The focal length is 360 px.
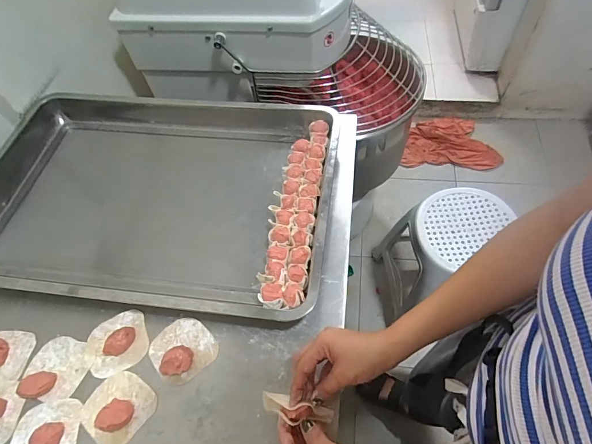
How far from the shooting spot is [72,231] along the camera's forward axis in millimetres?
624

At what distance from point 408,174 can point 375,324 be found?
2.268 feet

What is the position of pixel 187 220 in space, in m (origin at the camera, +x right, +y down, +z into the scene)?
(-0.186, -0.002, 0.632)

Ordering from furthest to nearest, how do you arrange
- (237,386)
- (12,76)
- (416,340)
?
(12,76)
(237,386)
(416,340)

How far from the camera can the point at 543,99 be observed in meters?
1.567

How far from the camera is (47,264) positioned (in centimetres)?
57.8

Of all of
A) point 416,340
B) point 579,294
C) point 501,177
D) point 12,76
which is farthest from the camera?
point 501,177

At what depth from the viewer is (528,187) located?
4.776 ft

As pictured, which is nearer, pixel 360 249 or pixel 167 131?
pixel 167 131

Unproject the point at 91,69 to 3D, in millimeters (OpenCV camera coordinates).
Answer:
(-489, -366, 892)

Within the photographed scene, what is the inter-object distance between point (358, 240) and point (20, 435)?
1160mm

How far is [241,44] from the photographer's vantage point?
0.807 meters

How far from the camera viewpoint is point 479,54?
1.638 m

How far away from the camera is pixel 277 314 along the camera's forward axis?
0.457 metres

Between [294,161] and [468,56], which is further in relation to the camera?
[468,56]

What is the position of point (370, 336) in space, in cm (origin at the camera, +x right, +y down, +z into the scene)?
(8.3, 12.5, 39.4)

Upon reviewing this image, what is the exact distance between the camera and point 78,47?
2.821 feet

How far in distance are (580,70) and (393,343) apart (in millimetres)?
1654

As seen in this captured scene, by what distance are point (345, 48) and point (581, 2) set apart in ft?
3.137

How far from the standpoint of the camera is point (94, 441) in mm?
444

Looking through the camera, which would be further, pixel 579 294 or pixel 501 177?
pixel 501 177

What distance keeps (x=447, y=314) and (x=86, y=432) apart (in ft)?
1.473

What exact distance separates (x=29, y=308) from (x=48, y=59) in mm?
532
